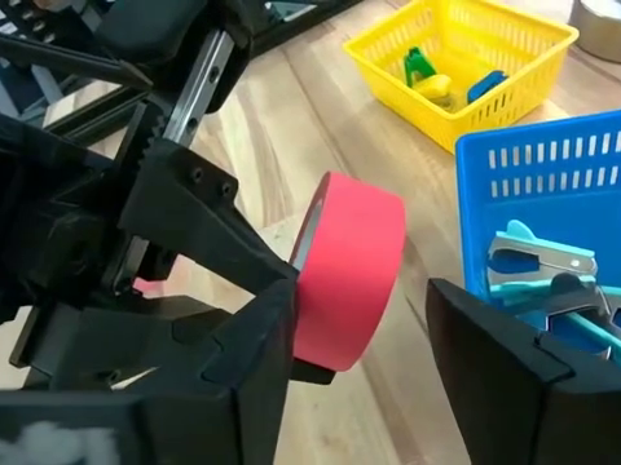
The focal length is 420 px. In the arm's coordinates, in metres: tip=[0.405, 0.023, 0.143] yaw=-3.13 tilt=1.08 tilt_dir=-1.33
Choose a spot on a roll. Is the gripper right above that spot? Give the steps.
Roll: at (351, 273)
Spot straight below the gripper: (369, 302)
Error right in the picture ≈ -0.002 m
Error up in the picture ≈ 0.005 m
Picture right, in the arm's axes = (cos(yaw), sin(yaw)) = (cos(-3.13), sin(-3.13)) = (-1.000, -0.012)
Picture up, in the arm's axes = (-sin(yaw), cos(yaw)) = (0.012, -1.000)
Move = error right × picture right + error up × picture up = -0.002 × (-1.000, -0.012) + 0.005 × (0.012, -1.000) = (0.002, -0.005) m
New position = tip + move = (0.405, 0.023) + (0.002, -0.005) = (0.407, 0.018) m
Length of the move = √(0.002² + (-0.005)²) = 0.005 m
Lined up (within 0.02 m)? 0.005 < 0.02, so yes
